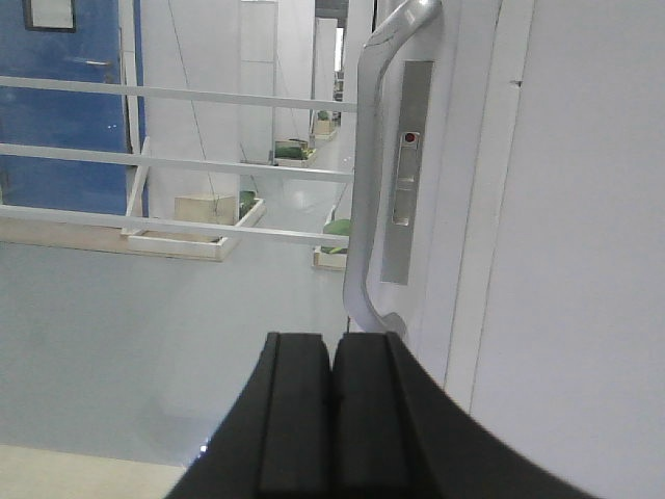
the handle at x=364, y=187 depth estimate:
453 millimeters
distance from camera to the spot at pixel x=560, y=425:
560 millimeters
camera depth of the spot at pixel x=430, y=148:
483 millimeters
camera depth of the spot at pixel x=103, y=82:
523 millimeters
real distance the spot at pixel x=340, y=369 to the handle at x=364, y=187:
362 millimeters
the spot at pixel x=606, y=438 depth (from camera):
561 millimeters
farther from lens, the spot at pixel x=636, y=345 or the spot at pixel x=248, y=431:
the spot at pixel x=636, y=345
